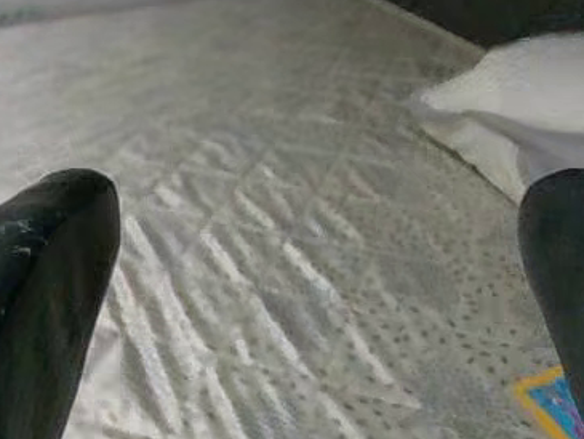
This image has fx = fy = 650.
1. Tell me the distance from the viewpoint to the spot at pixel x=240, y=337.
Approximately 0.596 meters.
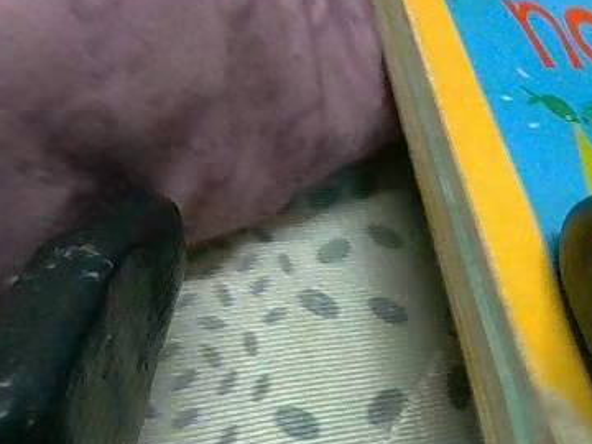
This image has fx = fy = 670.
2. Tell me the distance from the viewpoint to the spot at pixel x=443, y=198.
Approximately 0.110 meters.
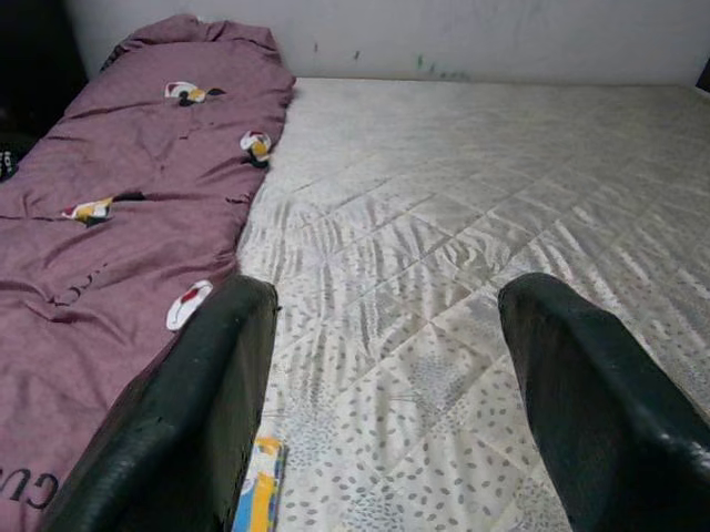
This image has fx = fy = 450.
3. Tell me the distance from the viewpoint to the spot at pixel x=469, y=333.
Approximately 0.557 meters.
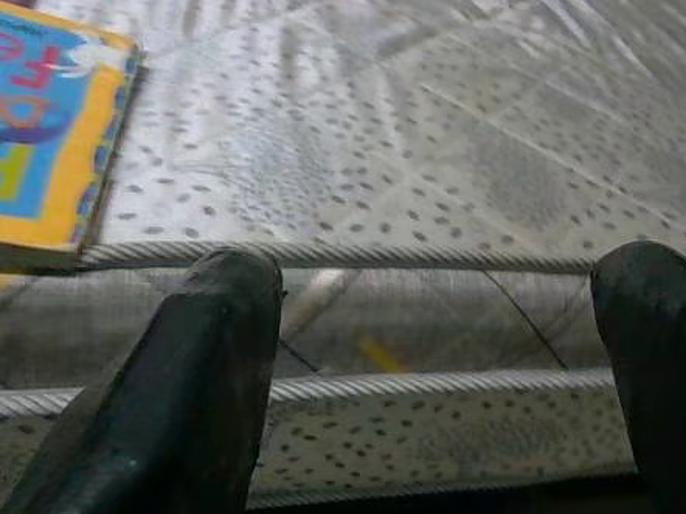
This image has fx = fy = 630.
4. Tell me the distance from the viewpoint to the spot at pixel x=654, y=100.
Approximately 0.516 meters.
